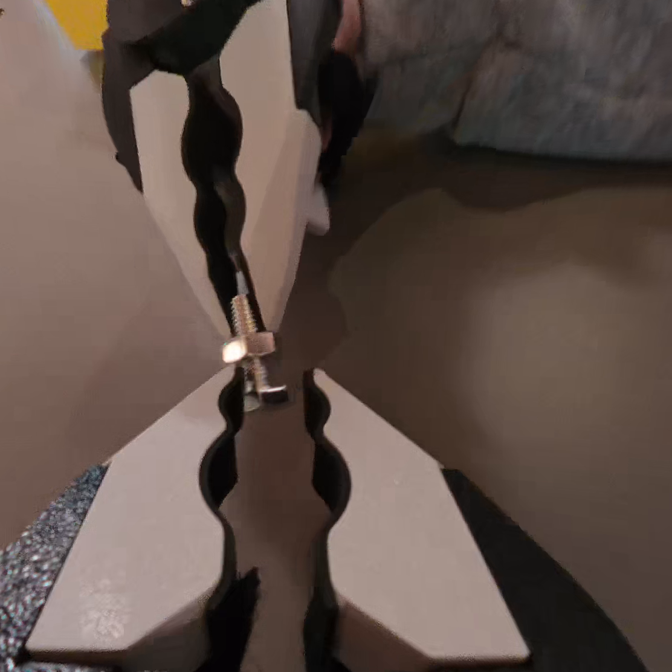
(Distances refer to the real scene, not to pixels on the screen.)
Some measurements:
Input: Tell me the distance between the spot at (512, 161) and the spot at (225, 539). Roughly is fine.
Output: 10 in
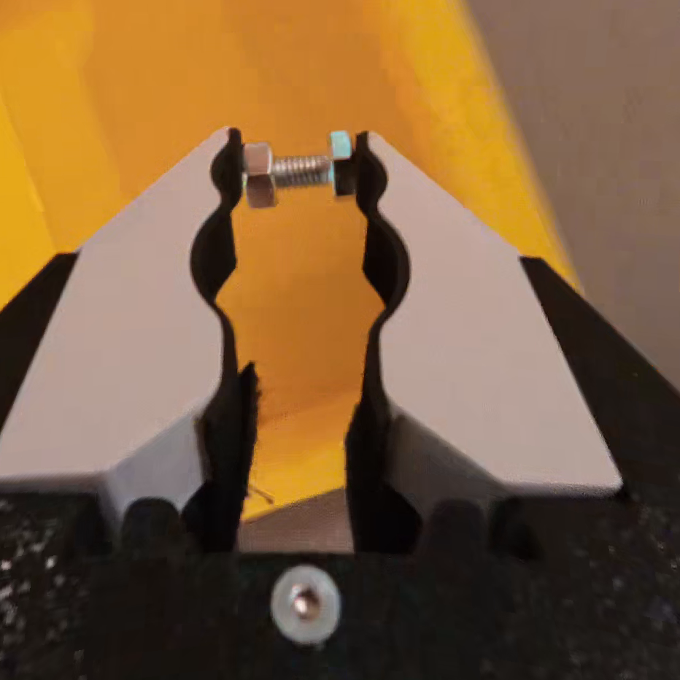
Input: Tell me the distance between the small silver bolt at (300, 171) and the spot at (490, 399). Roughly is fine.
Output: 3 in
